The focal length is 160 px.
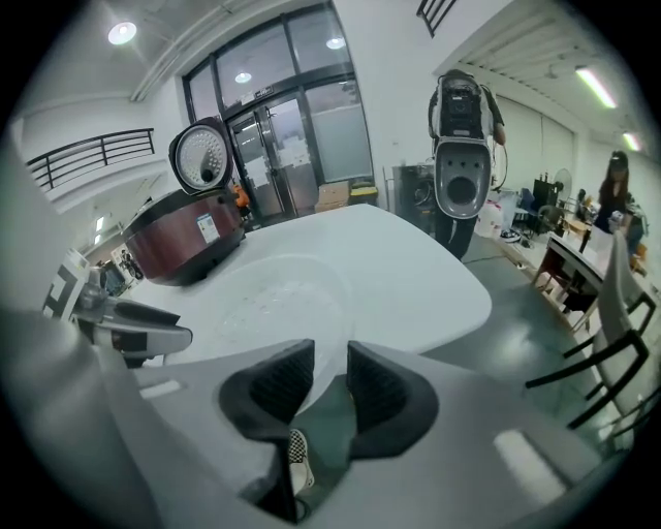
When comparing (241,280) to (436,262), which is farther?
(436,262)

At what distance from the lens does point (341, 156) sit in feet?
7.866

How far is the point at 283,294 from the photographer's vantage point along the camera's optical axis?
17.9cm

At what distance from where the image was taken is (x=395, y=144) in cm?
192.3

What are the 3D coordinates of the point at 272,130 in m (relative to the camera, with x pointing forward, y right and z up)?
(2.170, -1.086, 2.414)

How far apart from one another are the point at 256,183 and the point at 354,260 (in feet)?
11.158

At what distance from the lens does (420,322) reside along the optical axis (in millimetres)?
146

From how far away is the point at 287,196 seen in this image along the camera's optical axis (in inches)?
113.42

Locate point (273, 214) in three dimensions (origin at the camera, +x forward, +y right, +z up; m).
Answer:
(3.115, -1.272, 1.089)

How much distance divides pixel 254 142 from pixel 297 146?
0.878 meters

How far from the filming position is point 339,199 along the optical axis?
2136 millimetres

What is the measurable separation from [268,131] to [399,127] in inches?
87.59

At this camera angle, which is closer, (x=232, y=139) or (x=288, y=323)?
(x=288, y=323)

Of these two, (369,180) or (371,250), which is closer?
(371,250)

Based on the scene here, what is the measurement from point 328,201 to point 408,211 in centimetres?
109.9

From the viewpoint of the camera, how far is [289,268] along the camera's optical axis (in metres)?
0.188

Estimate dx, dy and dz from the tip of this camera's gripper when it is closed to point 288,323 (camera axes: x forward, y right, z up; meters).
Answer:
(0.045, -0.038, -0.007)

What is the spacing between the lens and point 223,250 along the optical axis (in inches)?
14.22

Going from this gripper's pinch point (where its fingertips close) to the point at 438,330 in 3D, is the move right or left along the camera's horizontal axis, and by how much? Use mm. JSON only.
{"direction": "right", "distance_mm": 112}

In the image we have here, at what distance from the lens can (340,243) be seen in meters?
0.338

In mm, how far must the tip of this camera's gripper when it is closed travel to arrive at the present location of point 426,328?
108

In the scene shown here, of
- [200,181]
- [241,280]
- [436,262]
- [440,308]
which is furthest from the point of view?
[200,181]

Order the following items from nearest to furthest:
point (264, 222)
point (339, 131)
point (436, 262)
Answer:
point (436, 262)
point (339, 131)
point (264, 222)

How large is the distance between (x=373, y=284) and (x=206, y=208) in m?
0.393

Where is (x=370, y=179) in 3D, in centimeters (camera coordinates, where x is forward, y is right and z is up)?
(258.7, 68.0, 157.0)

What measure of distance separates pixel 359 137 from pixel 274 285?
298.2 cm
